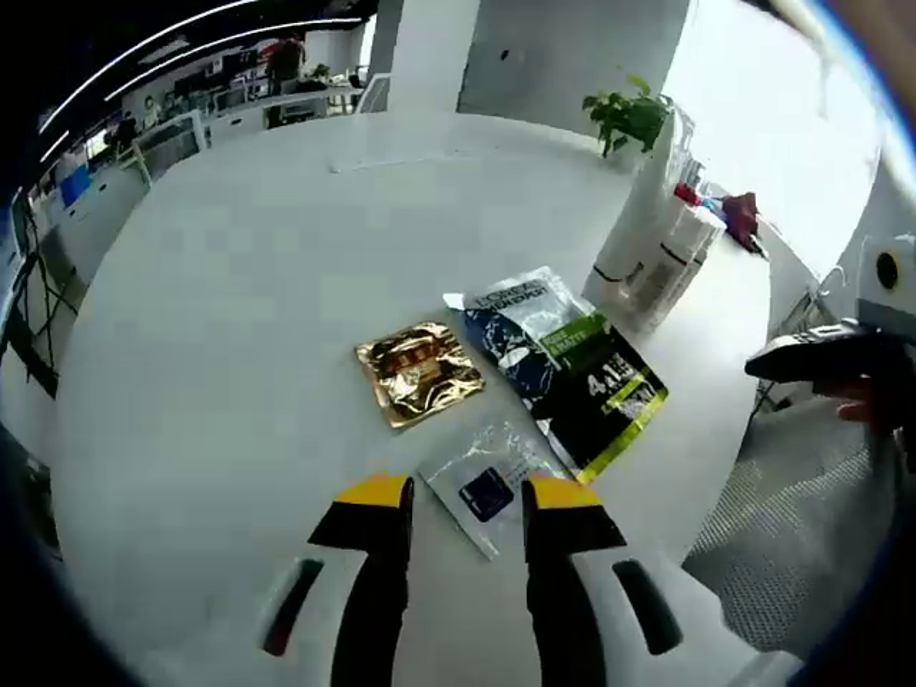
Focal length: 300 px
**How broad is the small gold packet?
(A) 1.2 inches (B) 2.4 inches**
(B)

**How far does the plant at (624, 118) lie from the point of view of this shot?
(A) 95.8 inches (B) 48.7 inches (C) 24.7 inches**
(C)

